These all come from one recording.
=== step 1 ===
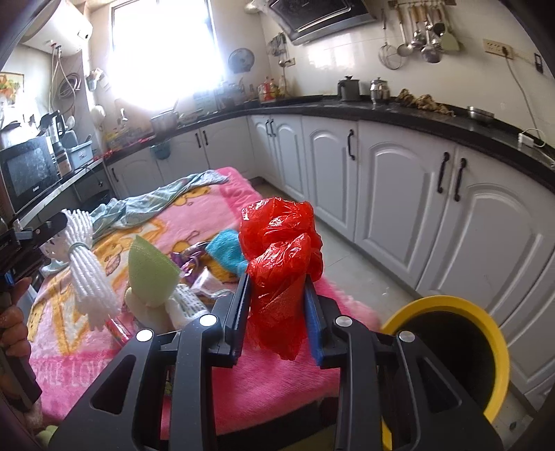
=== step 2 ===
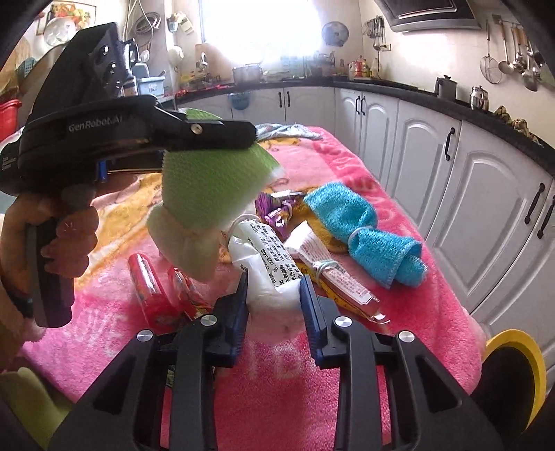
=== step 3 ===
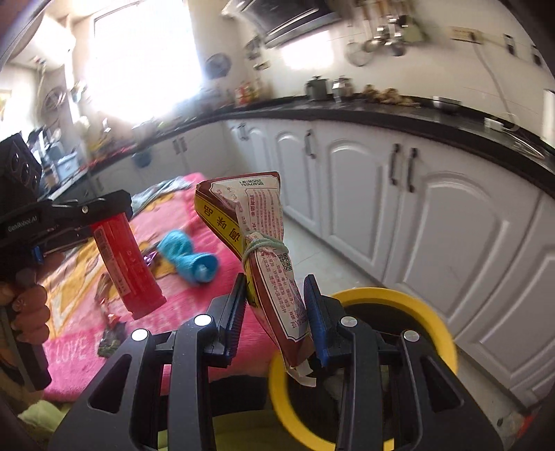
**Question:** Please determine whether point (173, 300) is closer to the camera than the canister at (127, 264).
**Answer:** No

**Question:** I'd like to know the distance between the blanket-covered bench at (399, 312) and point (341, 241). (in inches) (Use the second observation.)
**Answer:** The distance from the blanket-covered bench at (399, 312) to point (341, 241) is 4.0 inches.

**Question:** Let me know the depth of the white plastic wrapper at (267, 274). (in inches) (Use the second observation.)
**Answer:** The white plastic wrapper at (267, 274) is at a depth of 4.9 inches.

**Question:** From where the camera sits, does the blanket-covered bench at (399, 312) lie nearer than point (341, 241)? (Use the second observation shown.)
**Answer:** Yes

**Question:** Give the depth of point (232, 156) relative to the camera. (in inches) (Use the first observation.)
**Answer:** Point (232, 156) lies at roughly 68.5 inches from the camera.

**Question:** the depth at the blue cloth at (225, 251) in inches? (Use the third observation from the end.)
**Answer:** The blue cloth at (225, 251) lies at roughly 13.2 inches from the camera.

